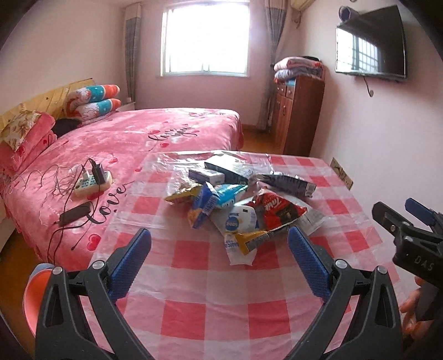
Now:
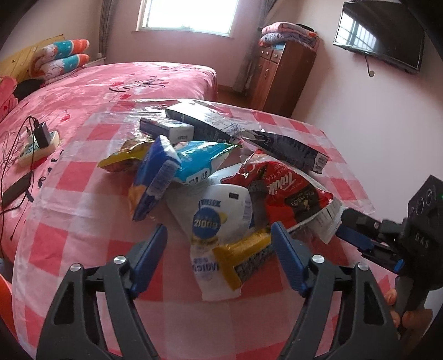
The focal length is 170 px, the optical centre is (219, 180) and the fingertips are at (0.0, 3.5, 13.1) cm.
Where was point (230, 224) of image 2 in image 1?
[244, 224]
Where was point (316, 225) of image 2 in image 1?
[297, 227]
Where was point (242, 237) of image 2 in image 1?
[250, 231]
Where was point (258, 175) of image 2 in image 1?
[260, 201]
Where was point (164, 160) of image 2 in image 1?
[211, 195]
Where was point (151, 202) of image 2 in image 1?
[204, 217]
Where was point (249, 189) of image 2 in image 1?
[256, 208]
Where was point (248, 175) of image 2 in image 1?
[255, 202]
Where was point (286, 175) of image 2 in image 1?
[275, 199]
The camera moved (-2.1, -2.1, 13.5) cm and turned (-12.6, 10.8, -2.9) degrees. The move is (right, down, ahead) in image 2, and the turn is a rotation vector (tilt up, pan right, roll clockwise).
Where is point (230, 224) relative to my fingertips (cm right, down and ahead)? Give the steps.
Match in image 1: (244, 224)
Lens distortion: small
Without the rotation = (244, 224) rotated by (12.6, -10.8, 2.9) degrees = (210, 186)
Disparity in y = 186 − 224 = -38 px
Pixels from centre = 186 − 180 = 6 px
Depth = (focal length × move down − pixels from centre × move ahead) ÷ disparity = (170 × (-2.1) − 6 × 13.5) ÷ (-38) = (-357 − 81) ÷ (-38) = -438 ÷ (-38) = 11.5 cm
Right of the camera = (x − centre x) × depth ÷ focal length = (230 − 219) × 11.5 ÷ 170 = 0.7 cm
Down from the camera = (y − centre y) × depth ÷ focal length = (224 − 180) × 11.5 ÷ 170 = 3.0 cm
From the fingertips = (right, down, depth) − fingertips = (0.7, 3.0, 11.5) − (0.0, 3.5, 13.1) = (0.7, -0.5, -1.6) cm
Between the fingers? yes
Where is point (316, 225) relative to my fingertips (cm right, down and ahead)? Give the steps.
Match in image 1: (297, 227)
Lens distortion: large, but it has little effect on this depth
Without the rotation = (297, 227) rotated by (12.6, -10.8, 2.9) degrees = (258, 189)
Disparity in x = 258 − 316 = -58 px
Pixels from centre = 258 − 219 = 39 px
Depth = (focal length × move right − pixels from centre × move ahead) ÷ disparity = (170 × (-2.1) − 39 × 13.5) ÷ (-58) = (-357 − 526.5) ÷ (-58) = -883.5 ÷ (-58) = 15.2 cm
Right of the camera ≈ 10.1 cm
Down from the camera ≈ 4.7 cm
From the fingertips = (right, down, depth) − fingertips = (10.1, 4.7, 15.2) − (0.0, 3.5, 13.1) = (10.1, 1.2, 2.1) cm
Between the fingers? no
